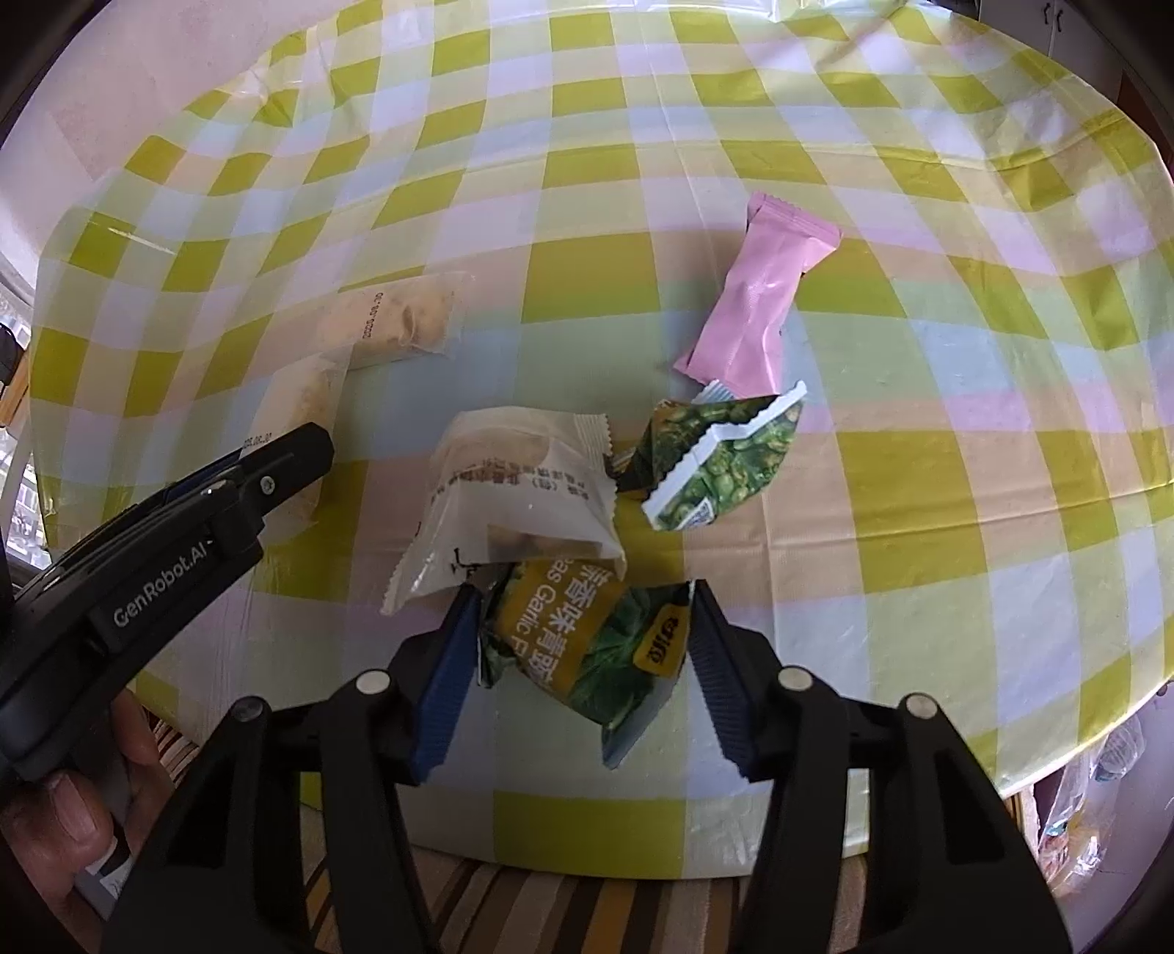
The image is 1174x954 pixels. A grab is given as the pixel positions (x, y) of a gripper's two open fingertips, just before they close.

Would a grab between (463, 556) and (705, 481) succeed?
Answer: No

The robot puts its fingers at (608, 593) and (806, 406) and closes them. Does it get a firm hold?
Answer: Yes

